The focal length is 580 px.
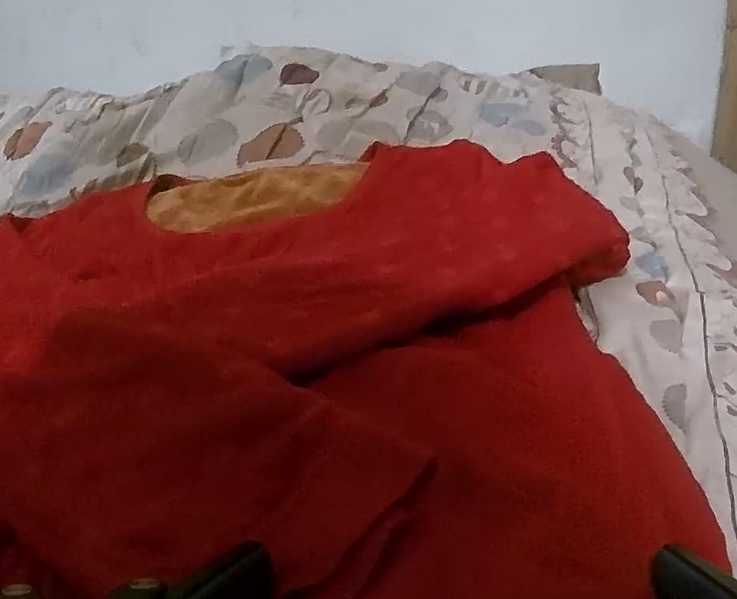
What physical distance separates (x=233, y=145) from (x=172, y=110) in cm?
11.7

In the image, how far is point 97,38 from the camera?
136.3cm

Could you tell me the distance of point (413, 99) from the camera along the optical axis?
57.8 cm

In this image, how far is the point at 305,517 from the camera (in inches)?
5.42

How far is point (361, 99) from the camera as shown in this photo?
1.859ft

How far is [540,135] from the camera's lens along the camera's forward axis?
509mm

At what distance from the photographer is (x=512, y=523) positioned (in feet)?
0.436

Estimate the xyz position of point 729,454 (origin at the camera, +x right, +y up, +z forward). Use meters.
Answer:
(0.125, -0.051, 0.172)

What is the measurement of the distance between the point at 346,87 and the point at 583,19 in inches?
36.80

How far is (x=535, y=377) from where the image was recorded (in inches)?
8.09

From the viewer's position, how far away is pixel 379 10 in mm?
1287

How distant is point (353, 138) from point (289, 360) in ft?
1.071

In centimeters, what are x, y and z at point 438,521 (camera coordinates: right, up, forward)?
(1.7, -5.4, 13.6)

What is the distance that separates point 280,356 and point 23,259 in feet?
0.815

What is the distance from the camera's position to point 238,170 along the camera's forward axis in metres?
0.475

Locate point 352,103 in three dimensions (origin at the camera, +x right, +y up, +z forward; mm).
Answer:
(-20, 193, 558)

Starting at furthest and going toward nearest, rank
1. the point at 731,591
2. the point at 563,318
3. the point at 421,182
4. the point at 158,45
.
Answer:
the point at 158,45
the point at 421,182
the point at 563,318
the point at 731,591

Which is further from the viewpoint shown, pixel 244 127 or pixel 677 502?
pixel 244 127

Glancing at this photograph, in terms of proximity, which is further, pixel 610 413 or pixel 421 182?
pixel 421 182

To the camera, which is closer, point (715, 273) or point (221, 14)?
point (715, 273)

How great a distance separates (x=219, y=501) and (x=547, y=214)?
252 mm

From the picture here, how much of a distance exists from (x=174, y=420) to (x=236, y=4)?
140.2 centimetres

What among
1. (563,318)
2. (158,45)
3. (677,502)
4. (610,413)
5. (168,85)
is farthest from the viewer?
(158,45)
